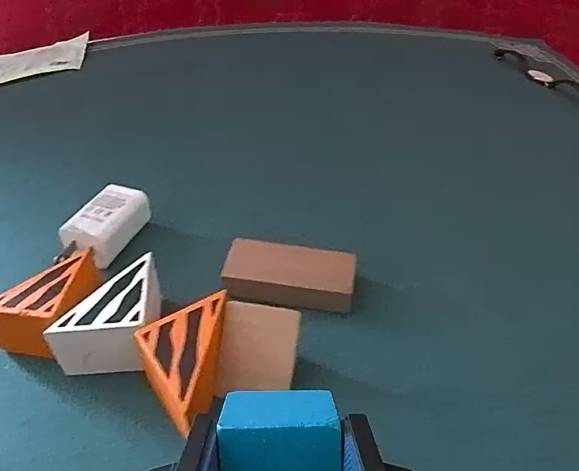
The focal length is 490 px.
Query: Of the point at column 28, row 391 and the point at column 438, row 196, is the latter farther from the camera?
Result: yes
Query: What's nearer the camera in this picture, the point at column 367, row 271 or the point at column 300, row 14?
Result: the point at column 367, row 271
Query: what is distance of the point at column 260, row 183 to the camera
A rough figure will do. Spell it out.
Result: thirty centimetres
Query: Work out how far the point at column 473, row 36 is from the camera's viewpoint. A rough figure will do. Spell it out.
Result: fifty-nine centimetres
